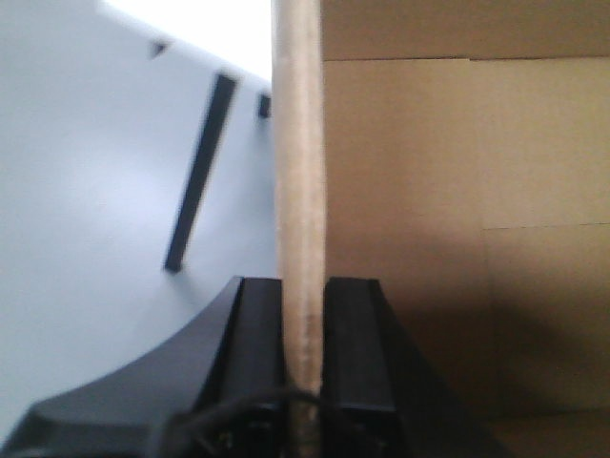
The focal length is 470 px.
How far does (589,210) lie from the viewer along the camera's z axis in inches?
13.05

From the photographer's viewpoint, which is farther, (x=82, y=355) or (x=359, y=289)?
(x=82, y=355)

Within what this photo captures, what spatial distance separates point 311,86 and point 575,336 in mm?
308

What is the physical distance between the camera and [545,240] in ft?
1.059

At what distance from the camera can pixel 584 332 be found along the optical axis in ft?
1.033

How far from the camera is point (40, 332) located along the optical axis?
1168 millimetres

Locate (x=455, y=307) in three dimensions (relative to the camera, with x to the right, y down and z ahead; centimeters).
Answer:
(10.3, 6.4, 30.3)

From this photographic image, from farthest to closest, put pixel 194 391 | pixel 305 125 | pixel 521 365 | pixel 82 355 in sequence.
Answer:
pixel 82 355 → pixel 521 365 → pixel 305 125 → pixel 194 391

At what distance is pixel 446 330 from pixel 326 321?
0.767 feet

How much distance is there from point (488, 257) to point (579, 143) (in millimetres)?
108

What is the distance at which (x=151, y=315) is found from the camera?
123.6cm

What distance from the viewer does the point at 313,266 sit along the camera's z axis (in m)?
0.091

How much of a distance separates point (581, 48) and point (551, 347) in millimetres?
204

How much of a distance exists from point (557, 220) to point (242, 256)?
3.517ft

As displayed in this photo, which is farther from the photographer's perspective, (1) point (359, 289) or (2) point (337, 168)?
(2) point (337, 168)

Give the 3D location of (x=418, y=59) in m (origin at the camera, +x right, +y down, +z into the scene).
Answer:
(0.084, -0.100, 0.318)

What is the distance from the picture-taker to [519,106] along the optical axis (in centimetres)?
33.5

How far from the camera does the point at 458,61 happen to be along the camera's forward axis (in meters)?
0.328

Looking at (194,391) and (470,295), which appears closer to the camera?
(194,391)

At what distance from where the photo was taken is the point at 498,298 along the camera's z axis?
1.027 ft

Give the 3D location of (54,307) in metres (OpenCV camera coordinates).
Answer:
(-0.549, 0.230, 1.089)

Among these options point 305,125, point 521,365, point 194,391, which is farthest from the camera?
point 521,365

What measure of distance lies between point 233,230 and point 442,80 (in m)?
1.089
